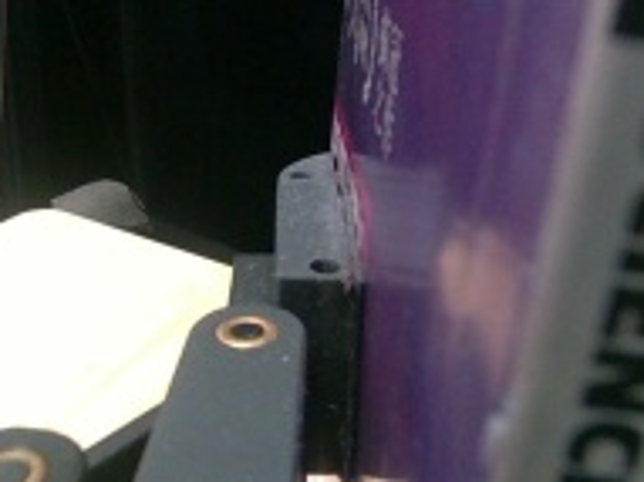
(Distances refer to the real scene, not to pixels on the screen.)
* **Euclidean distance pixel 284,65 to pixel 355,385:** 1238 millimetres
* **Euclidean distance pixel 92,315 to pixel 173,180:** 1120 millimetres
* **Euclidean distance pixel 642,392 to pixel 8,278:** 502 millimetres
* **distance from camera to pixel 642,392:** 44 millimetres
* **closer to viewer pixel 8,278 vs pixel 254,288:** pixel 254,288
* **pixel 355,385 observed depth:** 92 millimetres
* **distance from camera to pixel 92,315:** 457 millimetres
* **pixel 284,65 or pixel 173,180 farther away:** pixel 173,180
